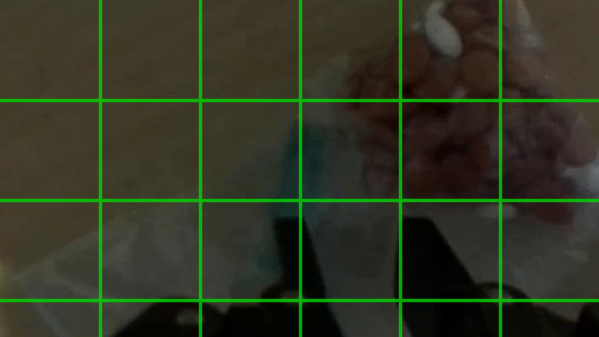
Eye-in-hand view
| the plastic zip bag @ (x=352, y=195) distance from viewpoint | 19.5 cm |
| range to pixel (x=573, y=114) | 18.4 cm |
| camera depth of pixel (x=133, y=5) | 18.5 cm |
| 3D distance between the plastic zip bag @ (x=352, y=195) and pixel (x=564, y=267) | 6.2 cm |
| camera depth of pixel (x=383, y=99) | 18.1 cm |
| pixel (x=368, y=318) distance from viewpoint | 20.1 cm |
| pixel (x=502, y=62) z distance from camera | 17.5 cm |
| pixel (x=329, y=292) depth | 19.8 cm |
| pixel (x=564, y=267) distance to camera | 20.5 cm |
